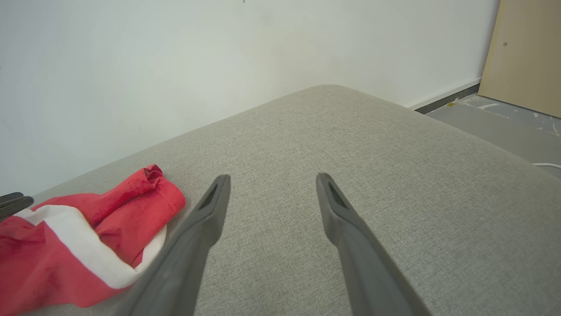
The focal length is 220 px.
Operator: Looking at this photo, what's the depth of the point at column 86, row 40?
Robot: about 46.7cm
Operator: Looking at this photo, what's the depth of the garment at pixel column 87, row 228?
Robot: about 18.4cm
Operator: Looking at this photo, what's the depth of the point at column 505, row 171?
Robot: about 20.2cm
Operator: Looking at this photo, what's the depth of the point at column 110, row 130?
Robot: about 56.6cm
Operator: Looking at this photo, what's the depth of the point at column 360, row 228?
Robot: about 7.7cm
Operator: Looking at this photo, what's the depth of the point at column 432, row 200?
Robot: about 19.1cm
